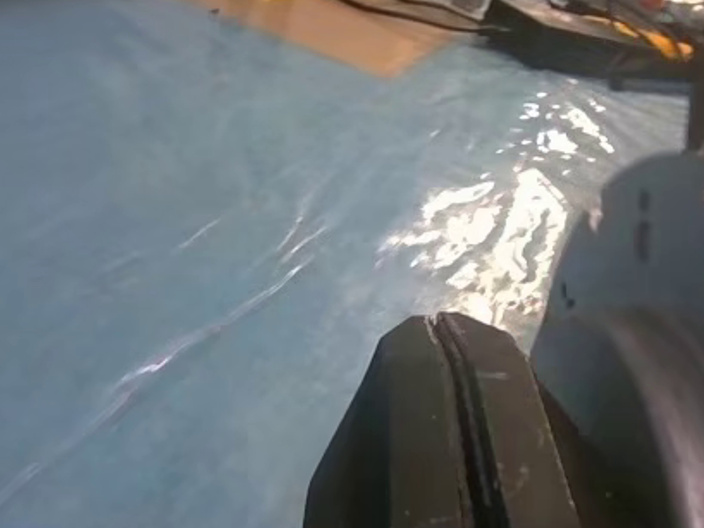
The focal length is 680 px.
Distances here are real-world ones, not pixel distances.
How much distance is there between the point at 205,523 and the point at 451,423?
4.13 inches

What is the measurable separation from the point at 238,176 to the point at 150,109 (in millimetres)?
75

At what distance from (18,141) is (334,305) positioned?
0.512 ft

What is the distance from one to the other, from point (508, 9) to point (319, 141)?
45.4 cm

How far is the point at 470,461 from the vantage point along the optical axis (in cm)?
6.4

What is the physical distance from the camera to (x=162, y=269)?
234 mm

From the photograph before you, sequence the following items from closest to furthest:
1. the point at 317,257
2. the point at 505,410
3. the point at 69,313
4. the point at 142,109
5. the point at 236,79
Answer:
1. the point at 505,410
2. the point at 69,313
3. the point at 317,257
4. the point at 142,109
5. the point at 236,79

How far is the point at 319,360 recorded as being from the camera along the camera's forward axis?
213 mm

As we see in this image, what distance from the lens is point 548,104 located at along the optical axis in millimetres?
581

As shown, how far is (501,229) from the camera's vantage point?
0.334m

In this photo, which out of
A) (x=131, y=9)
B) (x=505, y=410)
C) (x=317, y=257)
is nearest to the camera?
(x=505, y=410)

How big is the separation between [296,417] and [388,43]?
1.569ft

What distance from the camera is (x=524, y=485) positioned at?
60mm

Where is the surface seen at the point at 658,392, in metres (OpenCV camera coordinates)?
(0.034, 0.014, 0.074)

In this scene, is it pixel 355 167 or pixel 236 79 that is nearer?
pixel 355 167

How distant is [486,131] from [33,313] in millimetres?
342

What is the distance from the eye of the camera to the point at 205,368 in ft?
0.644

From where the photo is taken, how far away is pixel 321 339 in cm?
22.2

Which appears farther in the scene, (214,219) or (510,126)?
(510,126)

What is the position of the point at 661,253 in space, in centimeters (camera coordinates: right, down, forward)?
(4.3, -0.1, 9.3)

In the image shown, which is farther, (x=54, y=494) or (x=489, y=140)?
(x=489, y=140)

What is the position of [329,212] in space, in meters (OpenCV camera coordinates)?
(-0.010, -0.023, 0.300)

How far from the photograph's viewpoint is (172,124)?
0.338 metres
